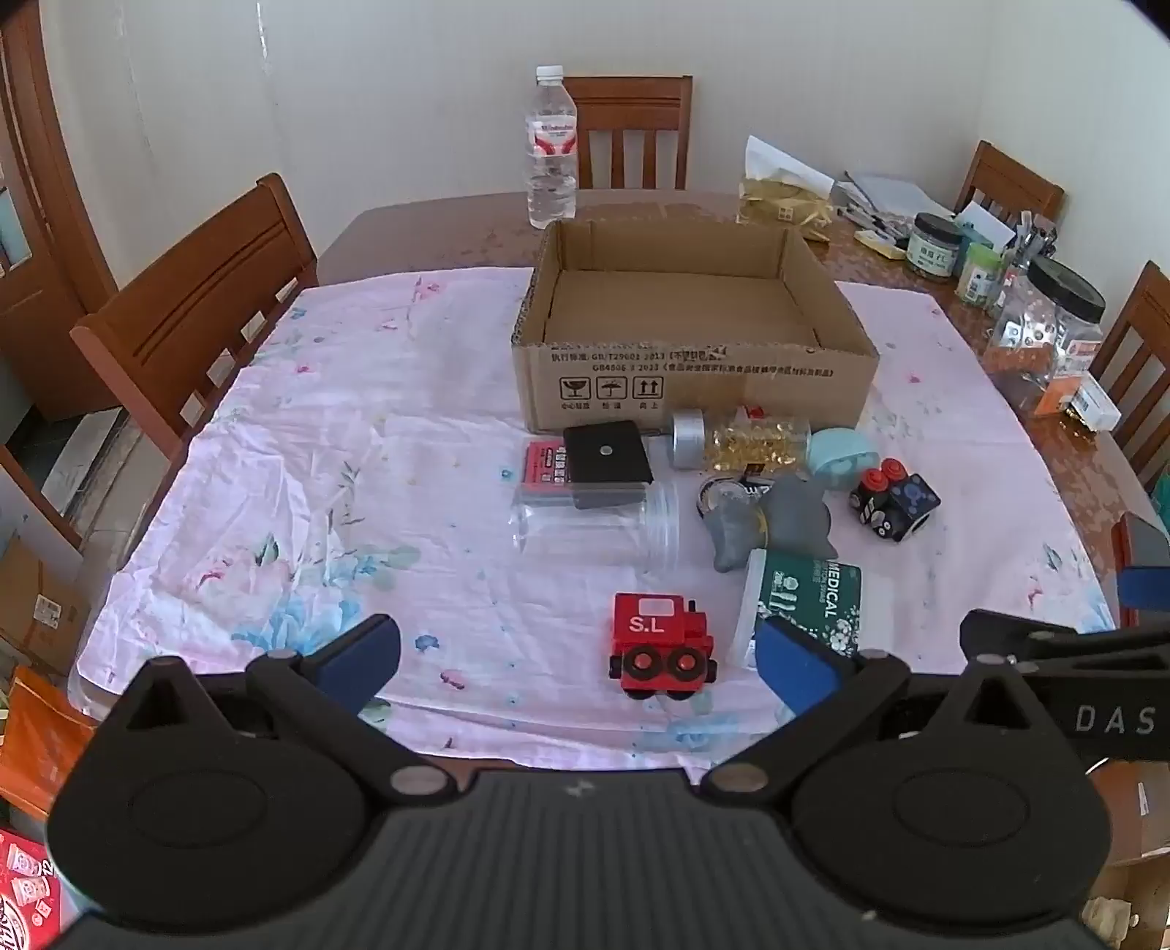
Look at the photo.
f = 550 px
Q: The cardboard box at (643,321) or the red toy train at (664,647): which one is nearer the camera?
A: the red toy train
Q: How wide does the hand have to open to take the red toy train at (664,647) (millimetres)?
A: 50 millimetres
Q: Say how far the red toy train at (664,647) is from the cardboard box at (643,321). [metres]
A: 0.309 metres
